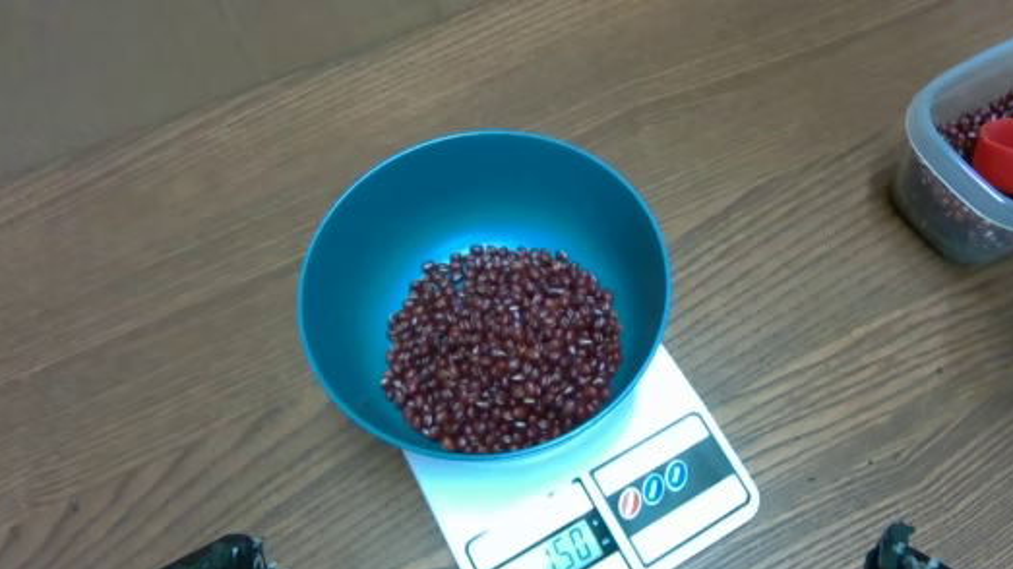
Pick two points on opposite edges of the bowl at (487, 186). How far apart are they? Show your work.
Physical span ≈ 16.7 cm
Edge pixels: (299, 296), (671, 296)
Span in pixels = 671 − 299 = 372 px
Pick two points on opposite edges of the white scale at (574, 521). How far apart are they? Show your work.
Physical span ≈ 15.1 cm
Edge pixels: (457, 560), (719, 429)
Span in pixels = √((719 − 457)² + (560 − 429)²) = 293 px
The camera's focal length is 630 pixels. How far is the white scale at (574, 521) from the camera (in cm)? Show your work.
Distance = focal length × physical span / span in pixels = 630 × 15.1 / 293 = 32.5 cm
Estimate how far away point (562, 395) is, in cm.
30.3
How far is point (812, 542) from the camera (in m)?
0.334
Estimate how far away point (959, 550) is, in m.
0.332
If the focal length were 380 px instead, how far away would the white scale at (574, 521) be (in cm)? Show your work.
Distance = focal length × physical span / span in pixels = 380 × 15.1 / 293 = 19.6 cm
